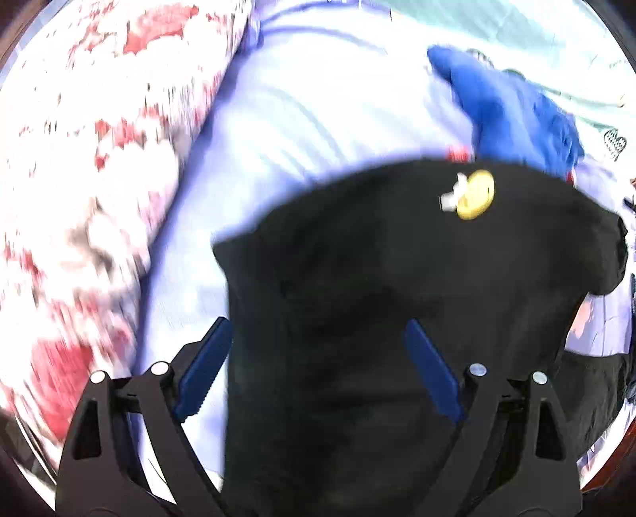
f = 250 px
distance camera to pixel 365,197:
161 millimetres
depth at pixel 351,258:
154 millimetres
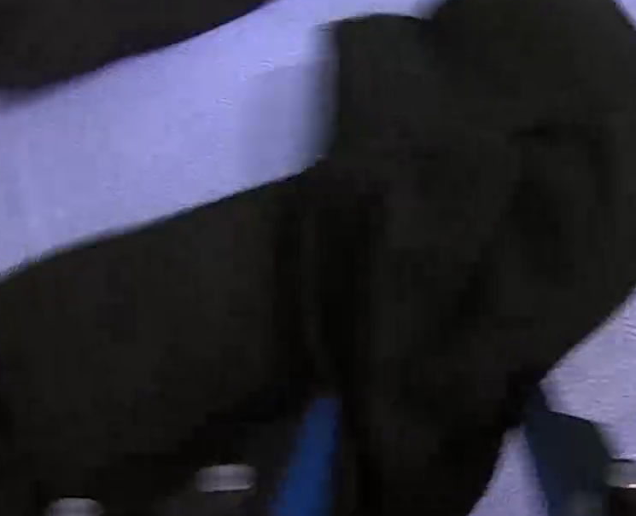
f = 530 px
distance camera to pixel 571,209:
96 millimetres
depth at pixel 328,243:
112 millimetres
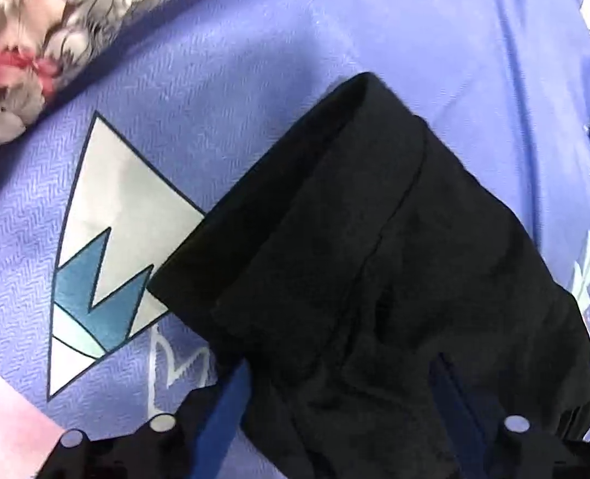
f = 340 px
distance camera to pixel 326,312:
123 millimetres
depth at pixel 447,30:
150 millimetres
